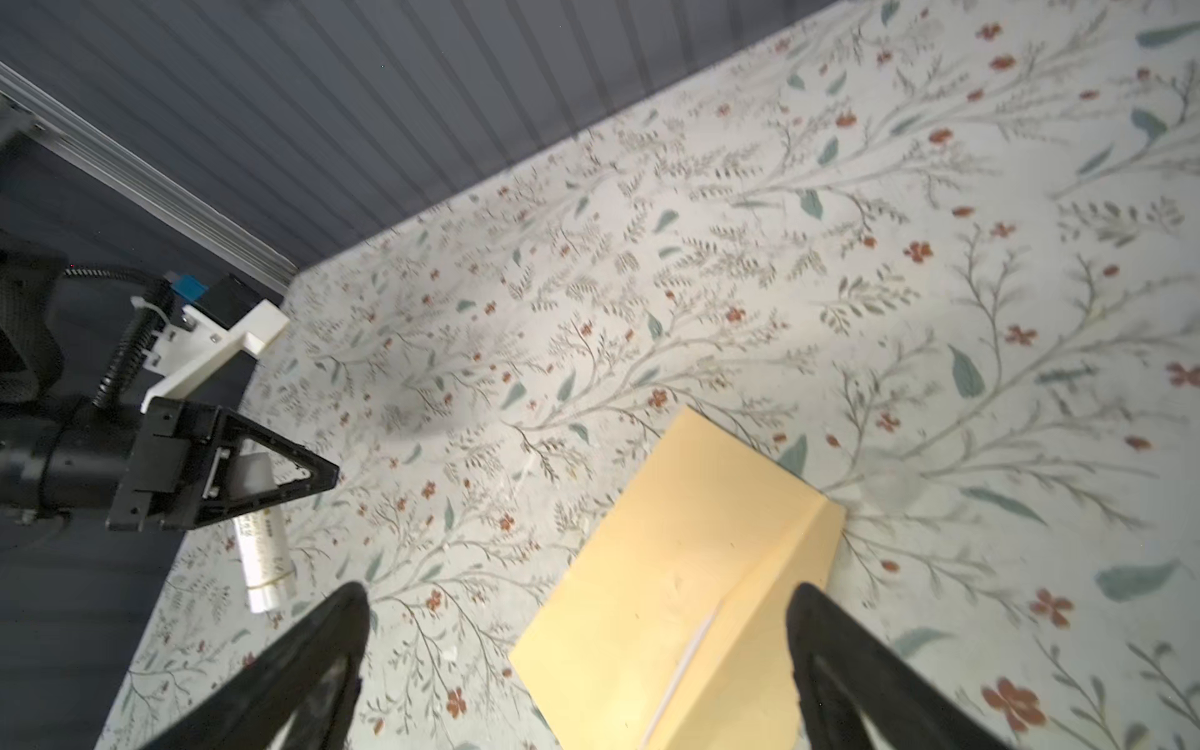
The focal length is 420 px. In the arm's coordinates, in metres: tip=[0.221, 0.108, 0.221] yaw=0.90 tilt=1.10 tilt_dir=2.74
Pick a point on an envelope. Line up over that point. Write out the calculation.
Envelope: pixel (706, 545)
Where the gripper would land: (736, 634)
Gap right in the picture ≈ -0.009 m
Gap up in the picture ≈ 0.048 m
Picture right, in the arm's axes = (cos(yaw), sin(yaw)) = (cos(0.90), sin(0.90)) = (0.622, 0.783)
Picture up, in the arm's axes = (-sin(yaw), cos(yaw)) = (-0.783, 0.622)
Move = gap right × picture right + gap up × picture up = -0.009 × (0.622, 0.783) + 0.048 × (-0.783, 0.622) = (-0.043, 0.023) m
New position = tip + move = (0.221, 0.108) + (-0.043, 0.023) = (0.178, 0.131) m
Distance to move = √((-0.043)² + 0.023²) = 0.049 m
Already lined up (within 0.02 m)? 0.049 ≥ 0.02, so no
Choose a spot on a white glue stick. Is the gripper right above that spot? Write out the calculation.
White glue stick: pixel (269, 569)
Where the gripper would land: (736, 634)
Gap right in the picture ≈ -0.263 m
Gap up in the picture ≈ 0.037 m
Picture right, in the arm's axes = (cos(yaw), sin(yaw)) = (cos(0.90), sin(0.90)) = (0.622, 0.783)
Picture up, in the arm's axes = (-sin(yaw), cos(yaw)) = (-0.783, 0.622)
Move = gap right × picture right + gap up × picture up = -0.263 × (0.622, 0.783) + 0.037 × (-0.783, 0.622) = (-0.193, -0.183) m
New position = tip + move = (0.221, 0.108) + (-0.193, -0.183) = (0.028, -0.075) m
Distance to move = √((-0.193)² + (-0.183)²) = 0.266 m
Lined up (within 0.02 m)? 0.266 ≥ 0.02, so no
